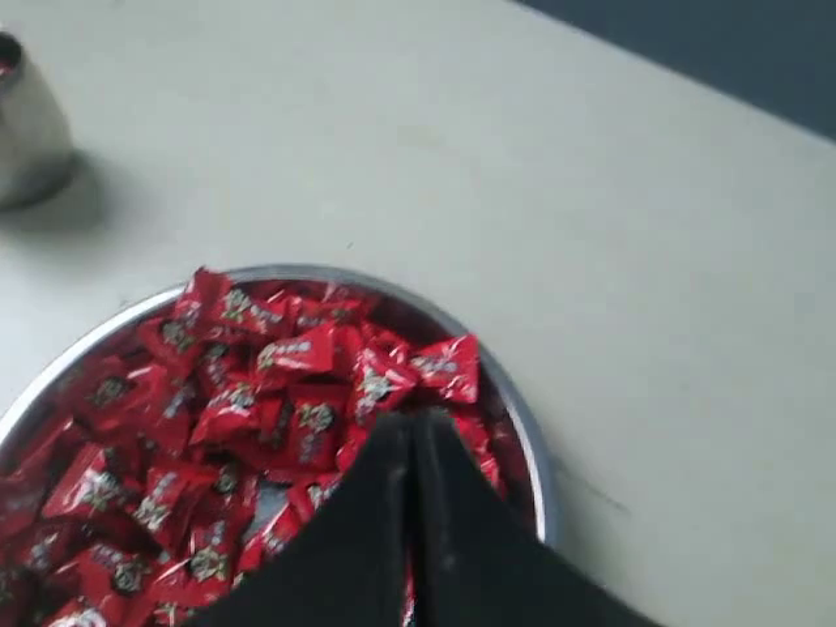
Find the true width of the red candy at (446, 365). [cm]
2.8 cm

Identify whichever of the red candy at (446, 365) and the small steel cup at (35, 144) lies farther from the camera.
the small steel cup

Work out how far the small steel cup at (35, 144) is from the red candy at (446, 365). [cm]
25.6 cm

